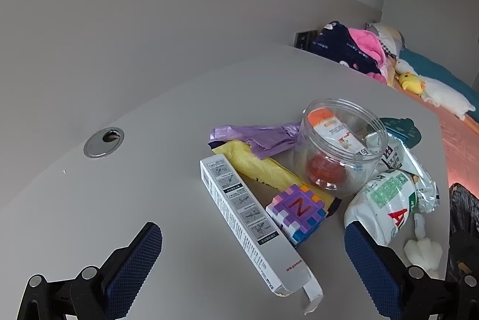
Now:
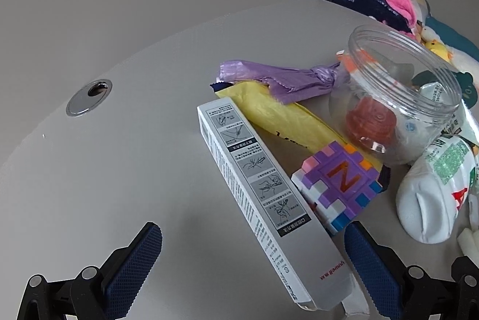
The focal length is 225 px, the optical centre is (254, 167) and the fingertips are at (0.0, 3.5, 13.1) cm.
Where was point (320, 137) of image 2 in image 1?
[285, 181]
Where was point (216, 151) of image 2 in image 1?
[215, 192]
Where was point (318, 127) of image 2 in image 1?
[284, 175]
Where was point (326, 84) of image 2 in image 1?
[293, 139]
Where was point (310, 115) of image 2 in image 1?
[278, 166]
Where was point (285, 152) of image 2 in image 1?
[262, 192]
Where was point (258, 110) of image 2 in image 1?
[243, 163]
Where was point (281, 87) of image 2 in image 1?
[258, 147]
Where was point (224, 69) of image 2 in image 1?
[218, 132]
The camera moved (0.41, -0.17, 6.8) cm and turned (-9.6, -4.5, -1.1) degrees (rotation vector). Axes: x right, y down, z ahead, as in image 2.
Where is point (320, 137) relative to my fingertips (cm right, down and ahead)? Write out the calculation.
In image 1: (285, 181)
Lens distortion: too large to triangulate
Estimated depth ≈ 14.1 cm
Right of the camera = (x - centre x) * depth / focal length = (320 - 254) * 14.1 / 225 = 4.1 cm
Down from the camera = (y - centre y) * depth / focal length = (137 - 167) * 14.1 / 225 = -1.9 cm
From the fingertips = (right, down, depth) - fingertips = (4.1, -1.9, 14.1) - (0.0, 3.5, 13.1) = (4.1, -5.4, 1.0) cm
Between the fingers? no
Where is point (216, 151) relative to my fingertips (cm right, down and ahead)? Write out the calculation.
In image 1: (215, 192)
Lens distortion: small
Corrected for the turn = (215, 192) rotated by (9.6, 4.5, 1.1) degrees = (233, 154)
Shift in x = 233 - 216 = 17 px
Pixels from centre = 233 - 254 = -21 px
Depth = (focal length * move right - pixels from centre * move ahead) / shift = (225 * 0.41 - (-21) * 6.8) / 17 = (92.25 - (-142.8)) / 17 = 235.05 / 17 = 13.8 cm
Right of the camera = (x - centre x) * depth / focal length = (216 - 254) * 13.8 / 225 = -2.3 cm
Down from the camera = (y - centre y) * depth / focal length = (151 - 167) * 13.8 / 225 = -1.0 cm
From the fingertips = (right, down, depth) - fingertips = (-2.3, -1.0, 13.8) - (0.0, 3.5, 13.1) = (-2.3, -4.5, 0.7) cm
Between the fingers? no
